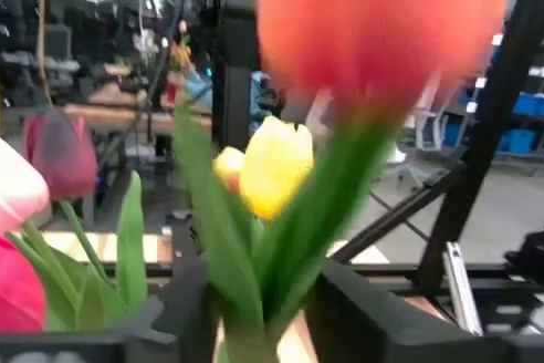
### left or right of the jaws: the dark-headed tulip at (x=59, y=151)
Going by the photo, left.

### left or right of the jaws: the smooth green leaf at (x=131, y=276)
Going by the photo, left.

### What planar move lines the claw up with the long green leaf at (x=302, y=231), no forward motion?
Needs 0.6 cm to the right and 2.2 cm up to point at the long green leaf at (x=302, y=231).

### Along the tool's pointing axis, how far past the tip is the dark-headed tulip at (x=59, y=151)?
Around 7.9 cm to go.

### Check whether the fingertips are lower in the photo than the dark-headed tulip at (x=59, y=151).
Yes.

